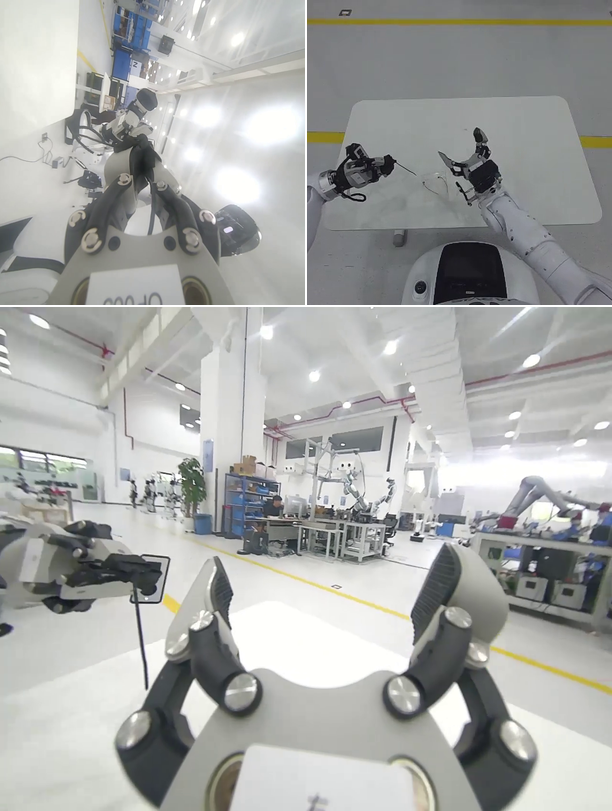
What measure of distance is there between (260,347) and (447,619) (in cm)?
678.7

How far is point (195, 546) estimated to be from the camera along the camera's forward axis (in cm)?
428.2

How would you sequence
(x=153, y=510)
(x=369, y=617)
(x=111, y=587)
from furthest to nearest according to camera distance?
(x=153, y=510) → (x=369, y=617) → (x=111, y=587)

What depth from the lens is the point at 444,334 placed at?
11.538 ft

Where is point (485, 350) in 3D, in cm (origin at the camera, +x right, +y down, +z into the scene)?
(305.9, -365.7, 404.0)

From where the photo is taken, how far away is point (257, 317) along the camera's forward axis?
15.085 feet

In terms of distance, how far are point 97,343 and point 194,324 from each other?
299.5 cm

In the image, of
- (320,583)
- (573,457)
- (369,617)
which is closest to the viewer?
(369,617)

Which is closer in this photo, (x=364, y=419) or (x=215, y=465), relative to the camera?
(x=215, y=465)

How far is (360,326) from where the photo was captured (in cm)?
390.7

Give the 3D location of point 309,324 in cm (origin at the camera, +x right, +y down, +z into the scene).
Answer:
(-29.6, -433.9, 422.5)

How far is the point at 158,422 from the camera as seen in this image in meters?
6.495

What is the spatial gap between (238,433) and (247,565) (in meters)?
3.550

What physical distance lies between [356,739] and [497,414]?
757.4 cm

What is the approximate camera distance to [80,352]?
5109 mm

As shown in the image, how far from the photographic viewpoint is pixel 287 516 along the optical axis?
4.776m

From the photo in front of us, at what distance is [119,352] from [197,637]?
335.79 inches

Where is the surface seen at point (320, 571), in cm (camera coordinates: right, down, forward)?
(-6.5, 48.0, 355.9)

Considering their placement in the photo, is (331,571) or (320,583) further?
(331,571)

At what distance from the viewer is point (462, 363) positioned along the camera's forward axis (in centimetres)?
435.8

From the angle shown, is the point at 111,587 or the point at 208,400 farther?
the point at 208,400

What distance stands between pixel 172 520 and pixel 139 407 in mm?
3436

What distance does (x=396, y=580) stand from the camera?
136.04 inches
